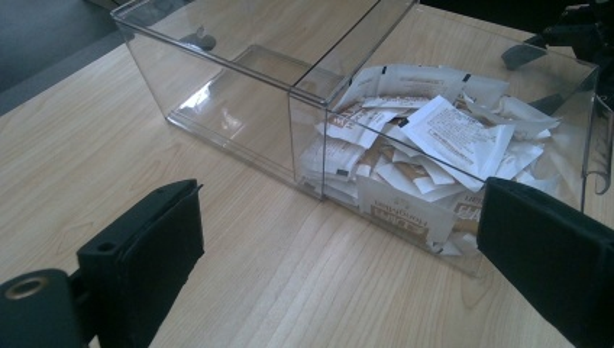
Prompt: What's the 3D distance the surface at (173,97) to the surface at (345,102)?
Options: 1.8 inches | 1.0 inches | 3.2 inches | 5.9 inches
Response: 5.9 inches

Prompt: Find which of the surface at (113,305) and the surface at (345,102) lies farther from the camera.
Options: the surface at (345,102) | the surface at (113,305)
Response: the surface at (345,102)

Prompt: How much distance separates the camera from the surface at (173,97)?
Options: 10.7 inches | 5.7 inches | 20.1 inches
Response: 10.7 inches

Prompt: I'd like to know how much farther the surface at (342,173) is than the surface at (164,292) from where the camera is.
Options: 5.9 inches | 3.2 inches | 10.9 inches
Response: 5.9 inches

Prompt: Give the depth of the surface at (52,22) relative to the camera.
Options: 127.3 inches | 268.9 inches | 60.3 inches | 28.6 inches
Response: 60.3 inches

Prompt: 30 inches — is the surface at (57,68) closer than that to the camera?
Options: Yes | No
Response: No

